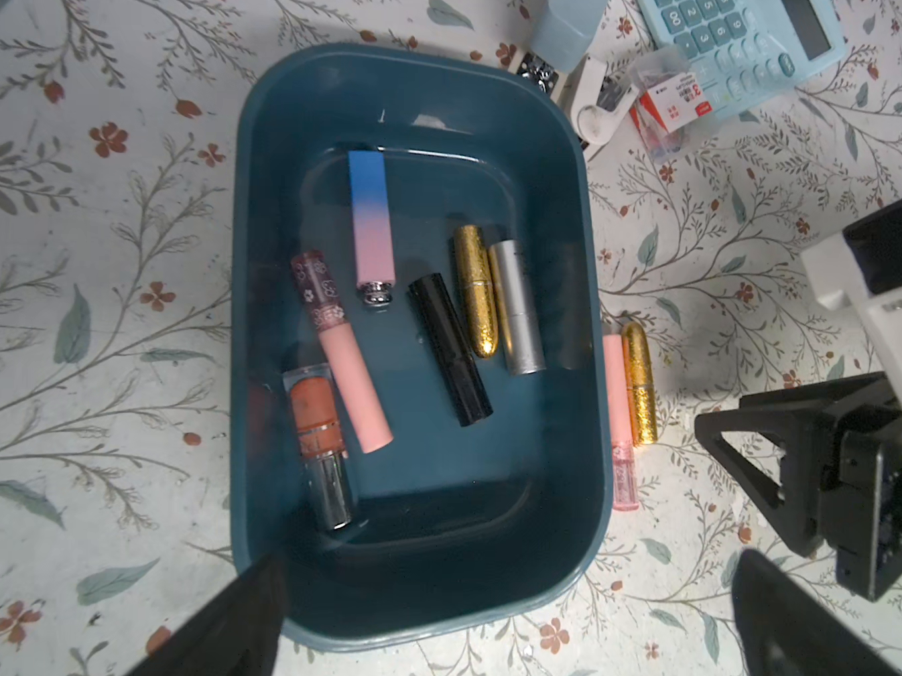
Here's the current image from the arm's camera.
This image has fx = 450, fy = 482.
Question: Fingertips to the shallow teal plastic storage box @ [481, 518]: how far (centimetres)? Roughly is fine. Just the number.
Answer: 17

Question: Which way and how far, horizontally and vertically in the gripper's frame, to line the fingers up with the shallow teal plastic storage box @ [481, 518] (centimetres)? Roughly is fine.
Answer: left 1, down 12

